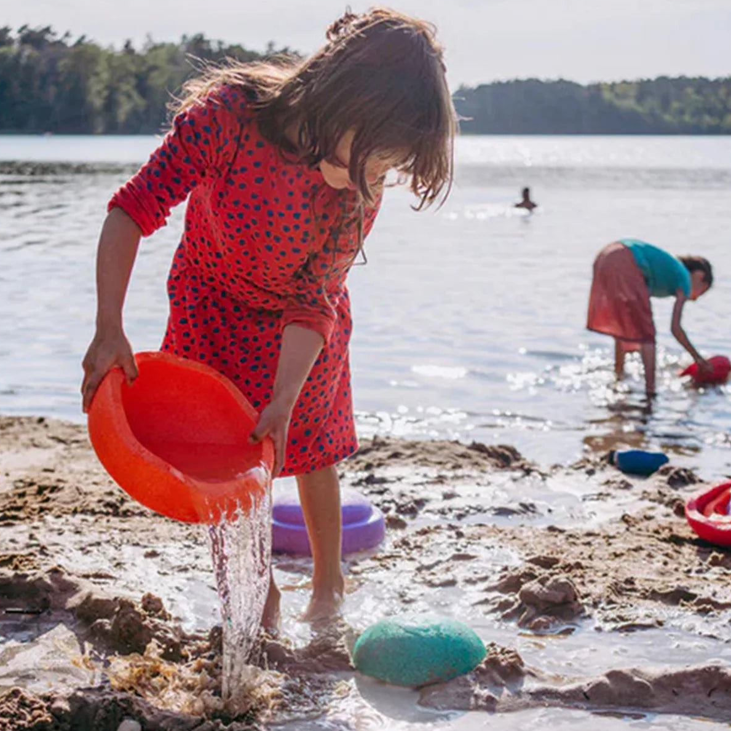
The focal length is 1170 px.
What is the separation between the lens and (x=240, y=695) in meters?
2.80

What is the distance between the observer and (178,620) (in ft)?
11.0

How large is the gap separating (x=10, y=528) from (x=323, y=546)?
51.4 inches

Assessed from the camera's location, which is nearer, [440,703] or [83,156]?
[440,703]

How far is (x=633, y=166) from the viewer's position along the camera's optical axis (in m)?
58.6

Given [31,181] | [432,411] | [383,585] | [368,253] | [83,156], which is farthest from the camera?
[83,156]

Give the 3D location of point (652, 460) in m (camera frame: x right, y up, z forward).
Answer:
(1.33, -0.44, 5.40)

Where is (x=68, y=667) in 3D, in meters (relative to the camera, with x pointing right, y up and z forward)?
(-0.74, -0.75, 2.91)

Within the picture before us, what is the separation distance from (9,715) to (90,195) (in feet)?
77.9

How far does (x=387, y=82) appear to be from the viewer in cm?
250

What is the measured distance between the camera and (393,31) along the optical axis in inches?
101

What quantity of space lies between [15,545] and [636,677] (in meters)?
2.04

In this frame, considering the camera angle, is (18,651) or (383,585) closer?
(18,651)

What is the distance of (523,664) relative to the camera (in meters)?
3.08

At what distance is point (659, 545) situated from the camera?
13.7ft

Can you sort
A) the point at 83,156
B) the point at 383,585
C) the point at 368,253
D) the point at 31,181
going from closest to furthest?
the point at 383,585, the point at 368,253, the point at 31,181, the point at 83,156

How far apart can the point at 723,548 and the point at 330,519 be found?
1.59 meters

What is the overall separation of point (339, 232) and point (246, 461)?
62cm

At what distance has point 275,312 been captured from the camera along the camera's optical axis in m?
3.08

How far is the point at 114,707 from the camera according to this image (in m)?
2.61

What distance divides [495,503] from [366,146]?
8.40 ft

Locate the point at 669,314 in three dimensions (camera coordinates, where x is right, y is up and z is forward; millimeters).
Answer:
(2986, 502, 11429)
